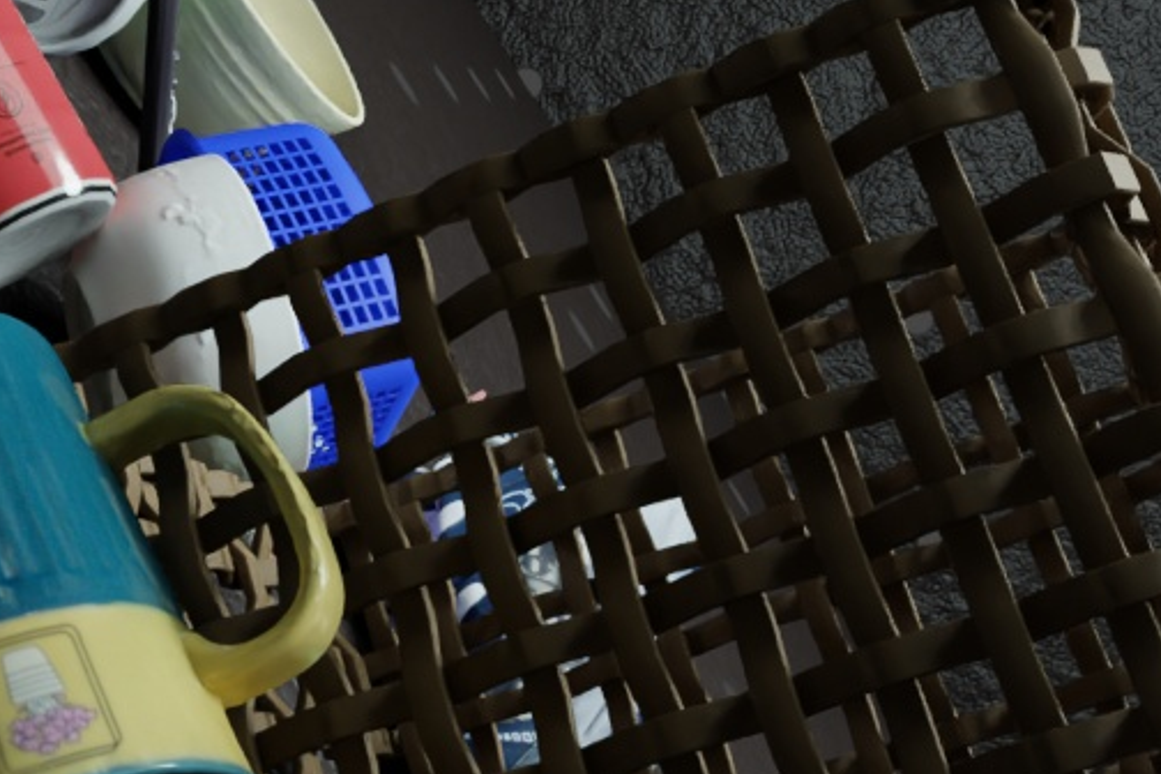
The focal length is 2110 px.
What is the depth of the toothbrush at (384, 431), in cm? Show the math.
Edges: (371, 375), (432, 536)
True size across the line of sight ≈ 6.3 cm
Size in pixels = √((432 − 371)² + (536 − 375)²) = 172 px
Distance from the camera = focal length × true size / size in pixels = 2110 × 6.3 / 172 = 77.3 cm
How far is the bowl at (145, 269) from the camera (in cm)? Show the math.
Edges: (140, 170), (236, 473)
True size across the line of sight ≈ 9.6 cm
Size in pixels = √((236 − 140)² + (473 − 170)²) = 318 px
Distance from the camera = focal length × true size / size in pixels = 2110 × 9.6 / 318 = 63.7 cm
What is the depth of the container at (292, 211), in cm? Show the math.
Edges: (235, 130), (386, 441)
True size across the line of sight ≈ 11.7 cm
Size in pixels = √((386 − 235)² + (441 − 130)²) = 346 px
Distance from the camera = focal length × true size / size in pixels = 2110 × 11.7 / 346 = 71.3 cm
